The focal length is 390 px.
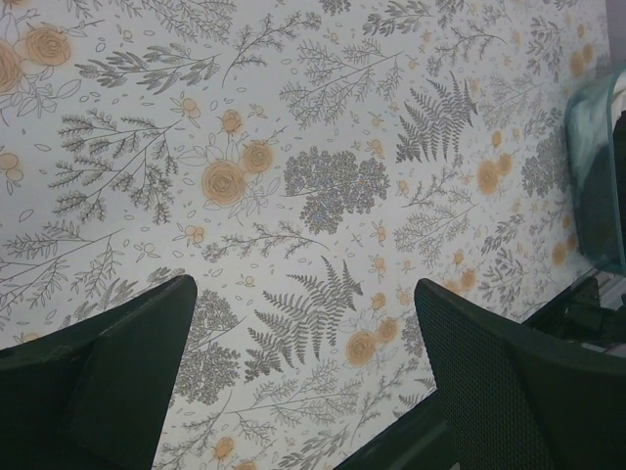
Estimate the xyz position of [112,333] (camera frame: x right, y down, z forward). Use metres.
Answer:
(-0.045, 0.022, 0.089)

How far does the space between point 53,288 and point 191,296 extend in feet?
0.655

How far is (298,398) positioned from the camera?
397 millimetres

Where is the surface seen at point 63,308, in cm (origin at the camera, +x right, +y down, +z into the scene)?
(-18.5, 5.4, 29.0)

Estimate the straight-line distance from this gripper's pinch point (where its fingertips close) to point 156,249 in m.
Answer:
0.210

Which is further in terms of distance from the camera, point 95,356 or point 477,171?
point 477,171

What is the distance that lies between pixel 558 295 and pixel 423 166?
14.56 inches

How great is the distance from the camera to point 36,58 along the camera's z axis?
0.891 ft

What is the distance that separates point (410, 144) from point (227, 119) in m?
0.219

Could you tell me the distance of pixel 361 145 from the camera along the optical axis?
1.355 feet

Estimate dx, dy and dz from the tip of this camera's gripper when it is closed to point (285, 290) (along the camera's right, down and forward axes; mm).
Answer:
(-19, 33, 231)

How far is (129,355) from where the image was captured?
97 millimetres

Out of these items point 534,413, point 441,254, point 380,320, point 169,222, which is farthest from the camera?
point 441,254

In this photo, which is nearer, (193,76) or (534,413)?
(534,413)

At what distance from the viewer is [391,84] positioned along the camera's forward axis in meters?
0.427

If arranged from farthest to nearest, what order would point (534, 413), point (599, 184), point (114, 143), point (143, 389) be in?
1. point (599, 184)
2. point (114, 143)
3. point (143, 389)
4. point (534, 413)

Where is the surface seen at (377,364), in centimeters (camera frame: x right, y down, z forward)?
(8.4, 14.7, 44.6)

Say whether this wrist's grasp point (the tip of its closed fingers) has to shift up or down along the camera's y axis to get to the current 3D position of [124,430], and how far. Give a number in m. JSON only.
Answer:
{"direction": "down", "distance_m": 0.030}

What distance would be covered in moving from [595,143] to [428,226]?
0.312 meters

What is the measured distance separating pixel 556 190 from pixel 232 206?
52.9 centimetres

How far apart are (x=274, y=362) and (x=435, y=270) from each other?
0.768 ft

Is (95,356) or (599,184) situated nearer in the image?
(95,356)

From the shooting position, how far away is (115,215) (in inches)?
11.94

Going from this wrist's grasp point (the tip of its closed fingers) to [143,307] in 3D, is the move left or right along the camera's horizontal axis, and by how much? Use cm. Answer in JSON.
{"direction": "left", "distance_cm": 4.4}

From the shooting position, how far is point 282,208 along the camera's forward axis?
14.69 inches

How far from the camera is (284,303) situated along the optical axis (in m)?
0.381

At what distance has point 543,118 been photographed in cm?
57.0
